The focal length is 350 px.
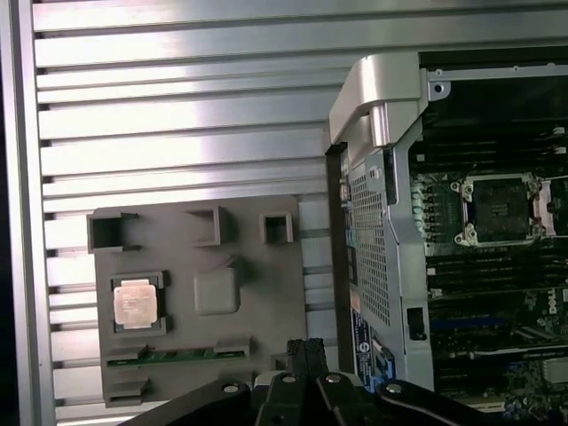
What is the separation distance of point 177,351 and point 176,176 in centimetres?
18.4

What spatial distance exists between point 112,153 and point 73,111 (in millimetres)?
63

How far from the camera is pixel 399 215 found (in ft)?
0.749

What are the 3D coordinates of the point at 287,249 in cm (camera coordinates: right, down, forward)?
(0.5, 3.4, 37.6)

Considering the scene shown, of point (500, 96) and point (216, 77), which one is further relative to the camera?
point (216, 77)

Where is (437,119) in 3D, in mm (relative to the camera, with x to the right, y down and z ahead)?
(153, -97, 345)

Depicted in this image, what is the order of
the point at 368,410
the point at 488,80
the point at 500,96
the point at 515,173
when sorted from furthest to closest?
the point at 515,173, the point at 500,96, the point at 488,80, the point at 368,410

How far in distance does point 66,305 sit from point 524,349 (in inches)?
17.54

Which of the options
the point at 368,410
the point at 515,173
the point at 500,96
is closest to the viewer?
the point at 368,410

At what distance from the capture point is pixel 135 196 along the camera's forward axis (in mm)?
379

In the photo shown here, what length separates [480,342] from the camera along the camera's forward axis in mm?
308

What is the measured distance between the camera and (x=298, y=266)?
14.79 inches

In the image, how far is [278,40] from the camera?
1.266 ft

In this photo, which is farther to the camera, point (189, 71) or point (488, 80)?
point (189, 71)

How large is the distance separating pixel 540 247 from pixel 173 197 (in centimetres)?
39.5

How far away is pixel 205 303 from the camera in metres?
0.233

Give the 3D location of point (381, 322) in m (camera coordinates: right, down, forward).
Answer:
(0.073, 0.078, 0.260)

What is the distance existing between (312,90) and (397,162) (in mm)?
191

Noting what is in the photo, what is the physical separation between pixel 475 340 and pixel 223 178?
290mm

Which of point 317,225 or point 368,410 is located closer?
point 368,410

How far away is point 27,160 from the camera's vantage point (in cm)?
37.6

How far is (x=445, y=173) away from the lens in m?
0.368

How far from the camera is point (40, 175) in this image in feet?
1.235
